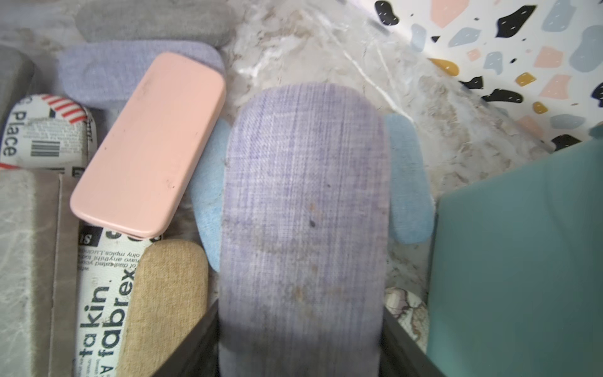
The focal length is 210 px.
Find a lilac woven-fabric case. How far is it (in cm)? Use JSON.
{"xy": [306, 195], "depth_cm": 6.7}
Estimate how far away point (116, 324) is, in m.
0.176
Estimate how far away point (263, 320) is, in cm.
6.9
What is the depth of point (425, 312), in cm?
23.2
